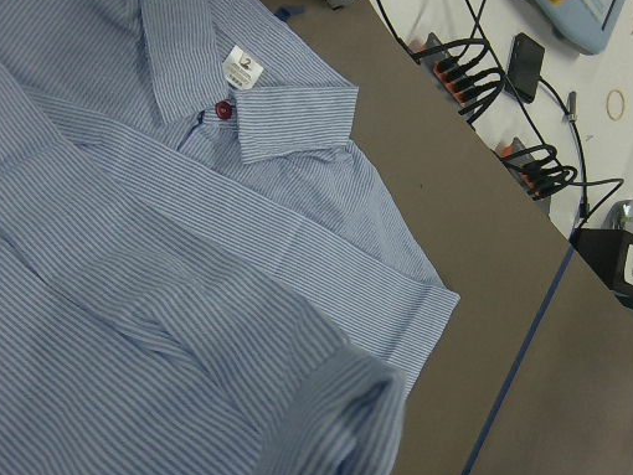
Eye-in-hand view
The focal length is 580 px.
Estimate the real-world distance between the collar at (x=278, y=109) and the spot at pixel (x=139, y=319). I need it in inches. ~7.4 in
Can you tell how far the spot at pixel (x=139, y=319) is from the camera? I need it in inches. ~11.7 in
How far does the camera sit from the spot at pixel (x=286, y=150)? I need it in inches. ~16.2 in
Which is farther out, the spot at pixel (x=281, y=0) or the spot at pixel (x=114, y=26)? the spot at pixel (x=281, y=0)
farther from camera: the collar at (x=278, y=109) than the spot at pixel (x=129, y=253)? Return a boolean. true
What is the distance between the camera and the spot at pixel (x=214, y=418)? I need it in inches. ~11.0 in
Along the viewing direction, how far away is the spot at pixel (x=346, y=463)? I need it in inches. ~6.7 in
